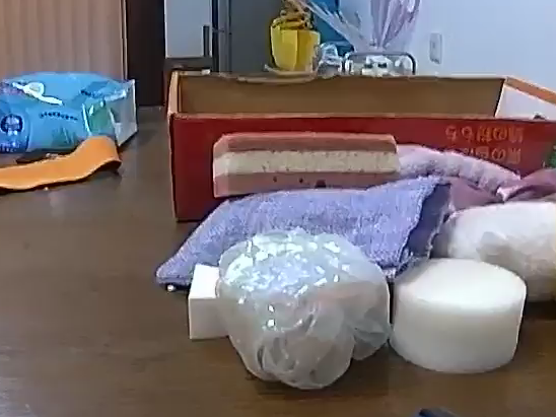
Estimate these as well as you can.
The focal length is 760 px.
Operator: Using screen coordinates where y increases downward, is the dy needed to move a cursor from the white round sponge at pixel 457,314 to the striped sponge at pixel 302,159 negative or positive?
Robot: Negative.
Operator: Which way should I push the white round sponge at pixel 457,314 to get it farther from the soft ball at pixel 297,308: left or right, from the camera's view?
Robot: Right.
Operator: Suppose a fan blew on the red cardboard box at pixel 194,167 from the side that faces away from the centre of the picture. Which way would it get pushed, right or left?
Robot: Right.
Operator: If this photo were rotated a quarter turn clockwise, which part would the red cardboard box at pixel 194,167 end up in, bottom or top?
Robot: Top.
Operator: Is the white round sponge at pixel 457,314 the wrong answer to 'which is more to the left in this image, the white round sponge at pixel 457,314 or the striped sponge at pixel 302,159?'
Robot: Yes.
